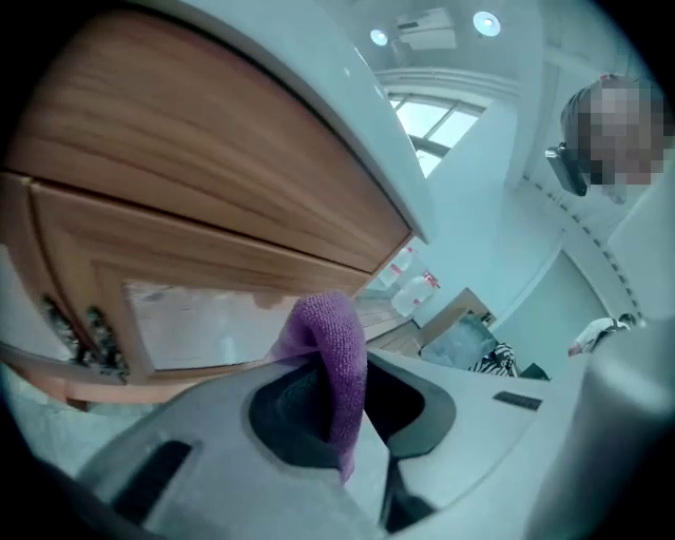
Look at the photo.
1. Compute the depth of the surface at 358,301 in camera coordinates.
approximately 1252 millimeters
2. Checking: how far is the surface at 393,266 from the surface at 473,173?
approximately 2262 millimeters
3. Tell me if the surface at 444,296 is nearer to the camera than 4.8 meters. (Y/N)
Y
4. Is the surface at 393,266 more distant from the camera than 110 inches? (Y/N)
N
